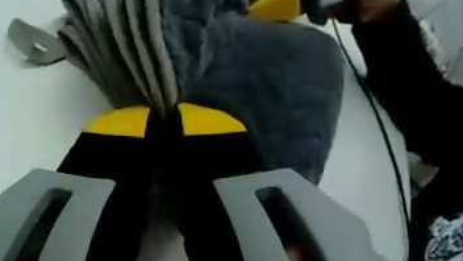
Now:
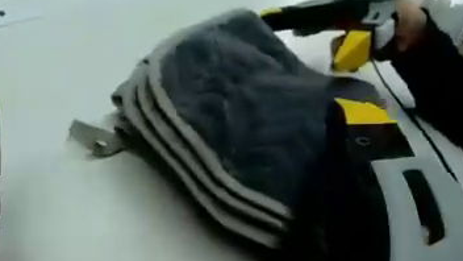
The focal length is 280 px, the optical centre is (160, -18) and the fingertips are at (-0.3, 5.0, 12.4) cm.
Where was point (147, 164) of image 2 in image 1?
[90, 79]
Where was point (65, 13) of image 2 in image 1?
out of view
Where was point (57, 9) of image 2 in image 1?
out of view
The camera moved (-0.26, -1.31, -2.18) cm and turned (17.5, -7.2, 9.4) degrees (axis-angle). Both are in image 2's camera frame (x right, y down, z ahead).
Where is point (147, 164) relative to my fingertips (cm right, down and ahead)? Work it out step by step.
In image 1: (90, 79)
Lens distortion: too large to triangulate
Depth ≈ 15.3 cm
Right of the camera ≈ -0.8 cm
Down from the camera ≈ 11.7 cm
From the fingertips = (right, down, depth) − fingertips = (-0.8, 11.7, 15.3) − (-0.3, 5.0, 12.4) = (-0.5, 6.7, 2.9) cm
Is that point where the fingertips would close? no
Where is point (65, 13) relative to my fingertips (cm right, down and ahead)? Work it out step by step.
In image 1: out of view, so can't triangulate
Depth ≈ 31.2 cm
Right of the camera ≈ -11.1 cm
Down from the camera ≈ 3.7 cm
From the fingertips = (right, down, depth) − fingertips = (-11.1, 3.7, 31.2) − (-0.3, 5.0, 12.4) = (-10.8, -1.3, 18.8) cm
Is that point where the fingertips would close? no
